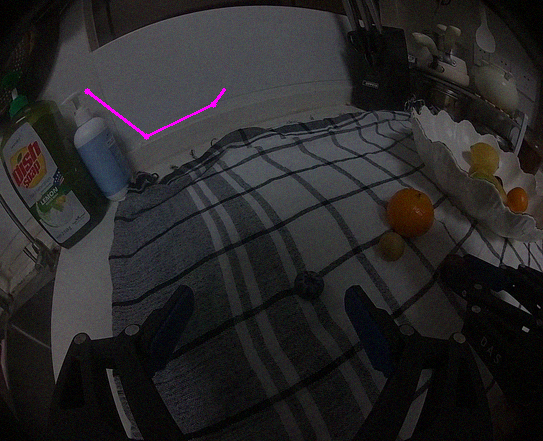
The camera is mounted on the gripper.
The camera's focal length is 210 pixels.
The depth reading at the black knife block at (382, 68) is 295 millimetres.
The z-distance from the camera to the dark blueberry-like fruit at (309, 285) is 139 millimetres.
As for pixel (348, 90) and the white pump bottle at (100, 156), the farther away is pixel (348, 90).
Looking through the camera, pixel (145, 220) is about 216 millimetres away.
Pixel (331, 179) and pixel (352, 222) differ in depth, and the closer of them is pixel (352, 222).
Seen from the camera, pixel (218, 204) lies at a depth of 223 millimetres.
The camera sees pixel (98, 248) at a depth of 206 millimetres.
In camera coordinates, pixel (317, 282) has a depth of 139 millimetres.
